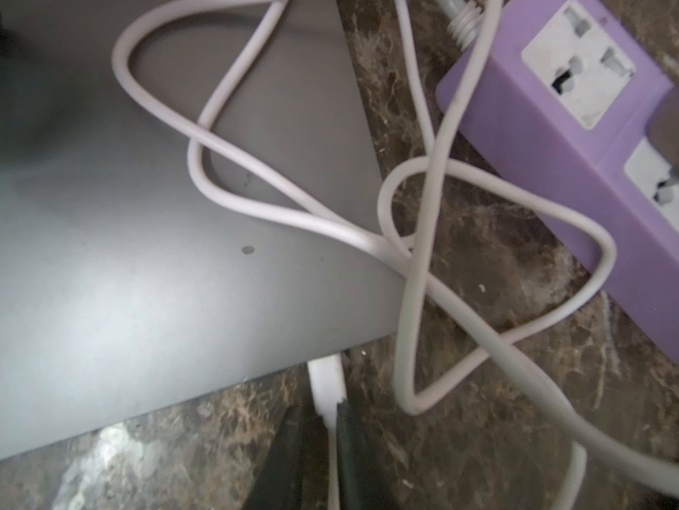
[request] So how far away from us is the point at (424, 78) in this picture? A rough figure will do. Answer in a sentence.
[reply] From the lens, the point at (424, 78) is about 5 inches away.
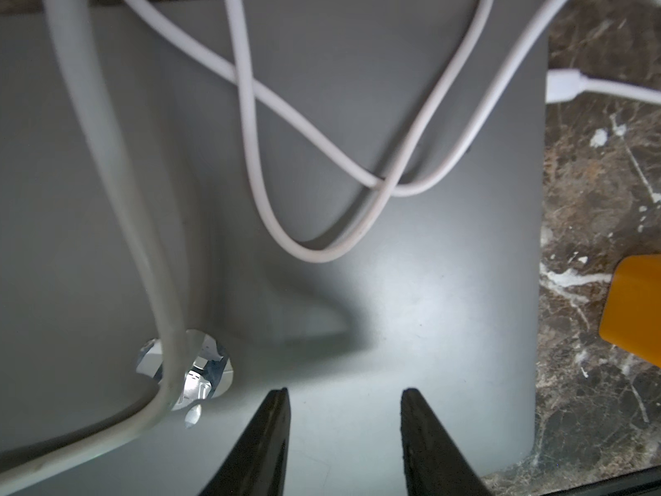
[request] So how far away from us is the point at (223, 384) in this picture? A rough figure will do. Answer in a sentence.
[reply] From the lens, the point at (223, 384) is about 4 inches away.
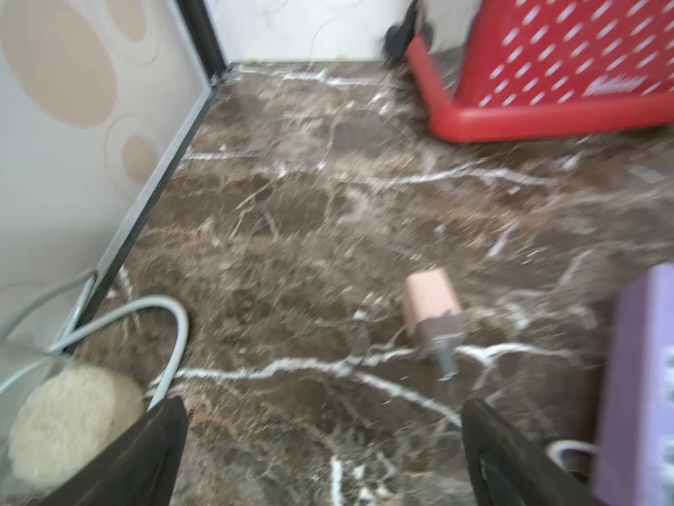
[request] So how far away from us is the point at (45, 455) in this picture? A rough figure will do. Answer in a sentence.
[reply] From the lens, the point at (45, 455) is about 6 inches away.
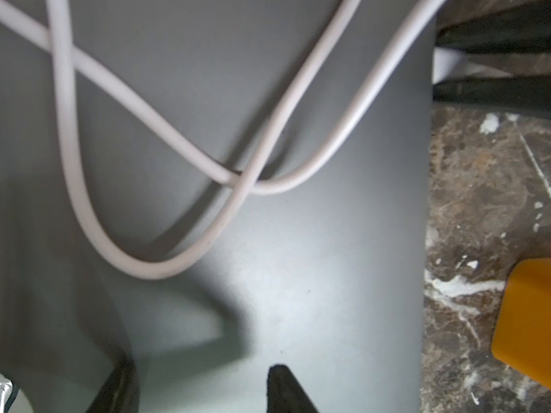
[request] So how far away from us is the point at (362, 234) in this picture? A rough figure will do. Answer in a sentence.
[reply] From the lens, the point at (362, 234) is about 5 inches away.
